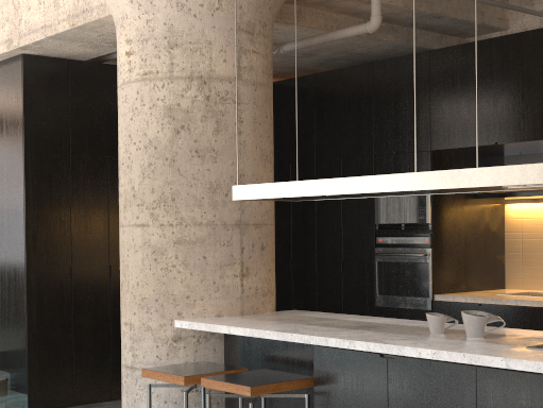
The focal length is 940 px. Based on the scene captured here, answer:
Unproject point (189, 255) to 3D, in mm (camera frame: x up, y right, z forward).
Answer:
(-335, -527, 6109)

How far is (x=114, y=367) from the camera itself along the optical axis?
334 inches

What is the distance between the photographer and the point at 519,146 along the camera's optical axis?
7573mm

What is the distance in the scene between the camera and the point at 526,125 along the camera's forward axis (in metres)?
7.19

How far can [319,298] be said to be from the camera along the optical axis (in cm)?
903

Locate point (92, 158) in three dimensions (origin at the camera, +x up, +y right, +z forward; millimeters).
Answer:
(395, -1571, 8415)

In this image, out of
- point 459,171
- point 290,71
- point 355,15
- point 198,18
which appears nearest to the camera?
point 459,171

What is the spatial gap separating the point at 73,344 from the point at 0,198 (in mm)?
1441

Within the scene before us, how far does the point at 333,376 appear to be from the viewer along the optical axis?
4818 millimetres

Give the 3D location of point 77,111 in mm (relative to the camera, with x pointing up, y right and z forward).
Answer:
(806, -1691, 8339)

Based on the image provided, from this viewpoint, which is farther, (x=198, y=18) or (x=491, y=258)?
(x=491, y=258)

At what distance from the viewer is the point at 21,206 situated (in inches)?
317

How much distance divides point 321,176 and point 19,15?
121 inches

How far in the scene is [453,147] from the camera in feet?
25.4

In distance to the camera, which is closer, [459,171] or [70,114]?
[459,171]

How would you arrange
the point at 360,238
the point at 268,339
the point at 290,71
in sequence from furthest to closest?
the point at 290,71, the point at 360,238, the point at 268,339

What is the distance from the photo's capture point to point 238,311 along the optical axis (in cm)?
619

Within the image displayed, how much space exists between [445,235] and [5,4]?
4.16 meters

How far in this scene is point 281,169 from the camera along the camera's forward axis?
9.49m

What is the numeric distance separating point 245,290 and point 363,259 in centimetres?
254

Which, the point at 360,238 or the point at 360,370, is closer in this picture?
the point at 360,370

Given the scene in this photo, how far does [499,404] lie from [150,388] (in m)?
2.34

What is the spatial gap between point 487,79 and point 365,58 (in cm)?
188
